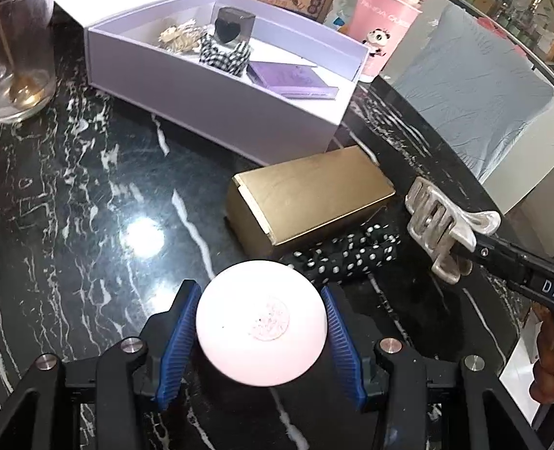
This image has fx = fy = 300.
Given the spot at (x=73, y=329) and the spot at (x=80, y=64), return the one closer to the camera. the spot at (x=73, y=329)
Need depth of the spot at (x=496, y=251) from the camera. 14.1 centimetres
Quick one: depth of the spot at (x=267, y=302)? 10.8 centimetres
Quick one: the spot at (x=326, y=174) nearer the lens than the spot at (x=191, y=366)? Yes or no? no
How far away from the viewer does the spot at (x=61, y=264) sit? 13.2 centimetres
Measure the spot at (x=73, y=329) to the spot at (x=326, y=174), straight line. 16.4 centimetres
Kindly provide the distance between the spot at (x=61, y=264) and the spot at (x=267, y=302). 11.7 centimetres
